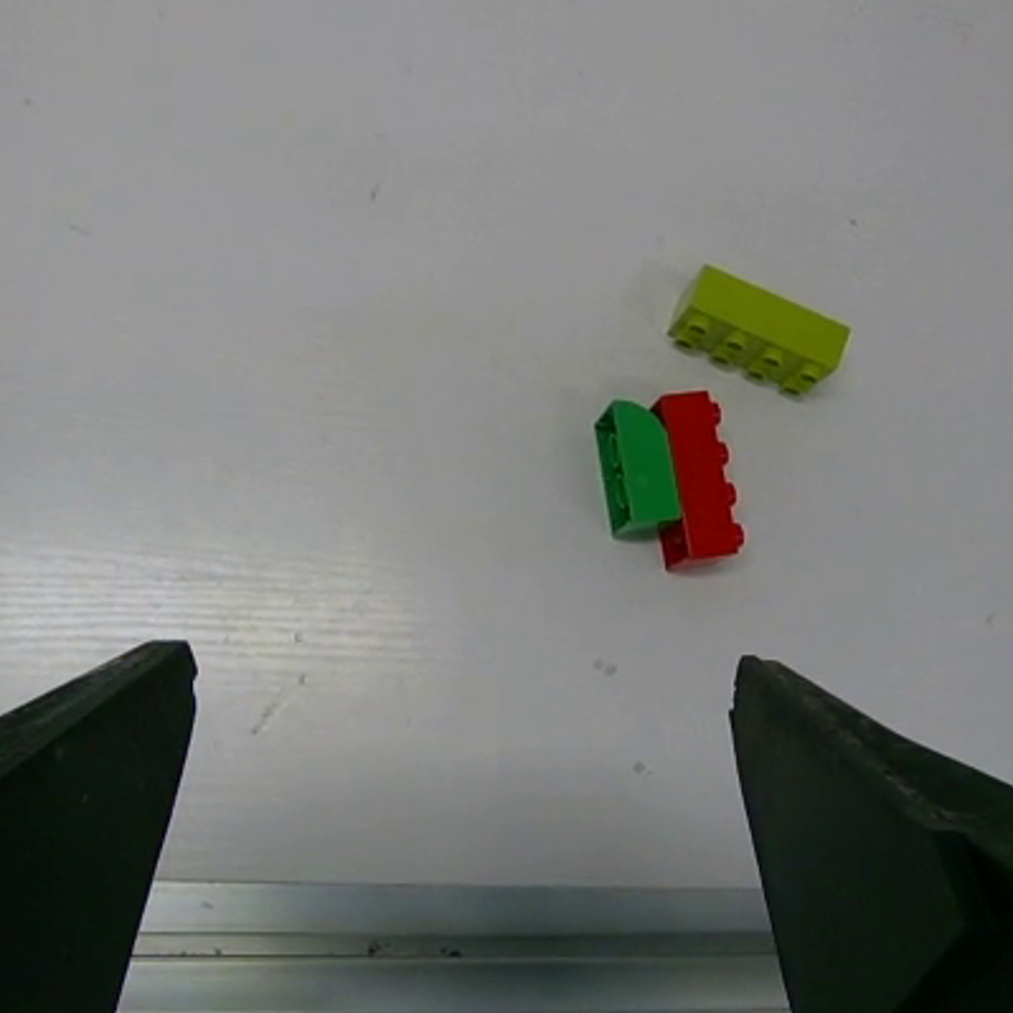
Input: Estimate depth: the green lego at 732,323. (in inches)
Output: 15.0 inches.
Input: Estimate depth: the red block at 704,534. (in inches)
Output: 14.4 inches.
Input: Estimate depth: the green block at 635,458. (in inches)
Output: 14.4 inches.
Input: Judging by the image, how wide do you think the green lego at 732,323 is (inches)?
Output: 1.2 inches.
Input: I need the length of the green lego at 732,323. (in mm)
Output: 65 millimetres.
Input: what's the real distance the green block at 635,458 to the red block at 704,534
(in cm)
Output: 3.8 centimetres.
